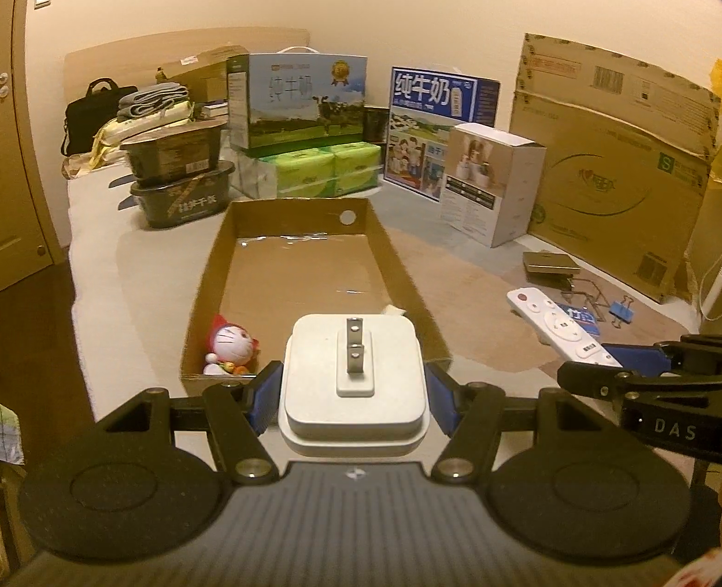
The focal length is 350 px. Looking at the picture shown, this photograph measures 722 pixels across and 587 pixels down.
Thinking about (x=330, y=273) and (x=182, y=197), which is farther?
(x=182, y=197)

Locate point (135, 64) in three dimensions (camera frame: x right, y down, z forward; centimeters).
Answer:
(-99.3, -100.5, 102.3)

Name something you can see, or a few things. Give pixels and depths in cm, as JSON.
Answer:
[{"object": "white square power adapter", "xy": [354, 385], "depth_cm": 12.4}, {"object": "small red-and-white cat figurine", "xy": [232, 345], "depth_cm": 28.8}]

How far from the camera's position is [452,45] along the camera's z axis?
3.576 feet

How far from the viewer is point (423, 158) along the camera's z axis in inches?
27.39

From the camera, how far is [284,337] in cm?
36.1

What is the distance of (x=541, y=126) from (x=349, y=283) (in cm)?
46.2

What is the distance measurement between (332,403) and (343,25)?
6.369ft

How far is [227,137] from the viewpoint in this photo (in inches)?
23.88

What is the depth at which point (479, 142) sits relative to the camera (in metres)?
0.502

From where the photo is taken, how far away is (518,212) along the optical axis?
1.849 feet

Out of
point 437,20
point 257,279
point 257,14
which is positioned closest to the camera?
point 257,279

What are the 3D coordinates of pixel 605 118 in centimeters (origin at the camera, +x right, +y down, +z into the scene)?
(41.9, -29.3, 41.9)

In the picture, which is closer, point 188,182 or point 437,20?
point 188,182

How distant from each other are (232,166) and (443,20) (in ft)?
3.777

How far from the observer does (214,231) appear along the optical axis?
21.59 inches

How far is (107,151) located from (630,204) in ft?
4.637

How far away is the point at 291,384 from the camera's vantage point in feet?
0.401
